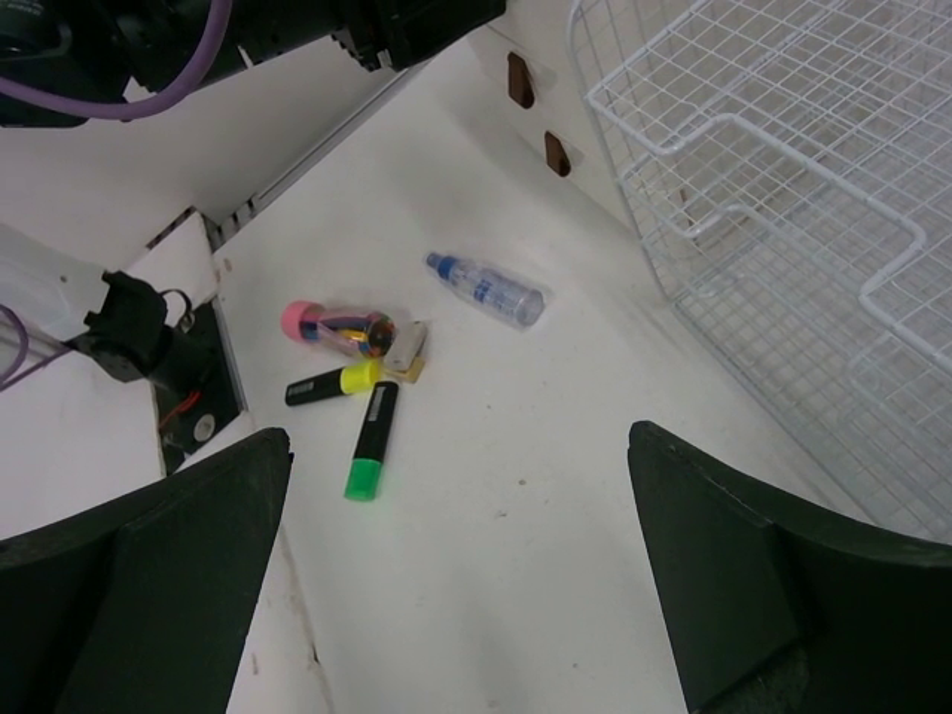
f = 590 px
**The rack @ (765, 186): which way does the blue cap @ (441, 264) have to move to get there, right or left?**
Right.

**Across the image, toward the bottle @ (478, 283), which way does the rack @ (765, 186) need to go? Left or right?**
Left.

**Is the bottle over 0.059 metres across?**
No.

